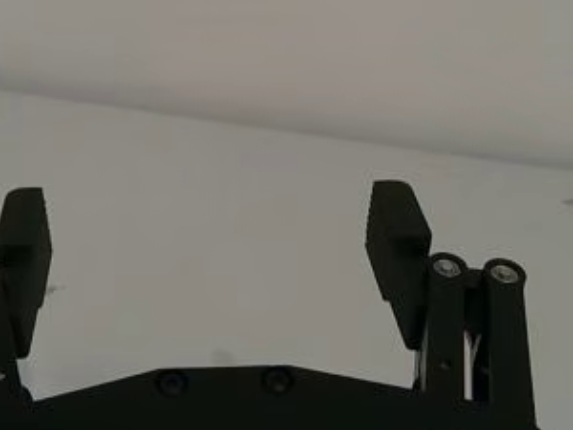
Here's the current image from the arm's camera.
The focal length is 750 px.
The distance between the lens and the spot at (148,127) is 395 millimeters.
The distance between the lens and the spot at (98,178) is 356 millimeters.
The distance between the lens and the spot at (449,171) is 399 millimeters.
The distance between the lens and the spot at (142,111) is 408 millimeters.
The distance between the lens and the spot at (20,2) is 391 millimeters.
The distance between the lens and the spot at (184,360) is 284 millimeters.
